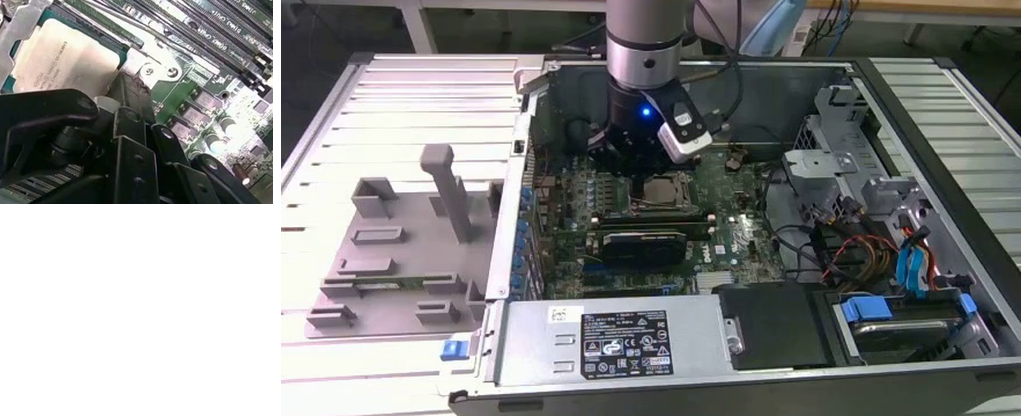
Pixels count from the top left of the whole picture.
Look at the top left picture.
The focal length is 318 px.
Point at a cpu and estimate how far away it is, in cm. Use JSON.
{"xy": [66, 56], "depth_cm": 14.6}
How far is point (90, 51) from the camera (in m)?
0.14
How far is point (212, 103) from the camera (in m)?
0.16
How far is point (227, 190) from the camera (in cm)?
10.7
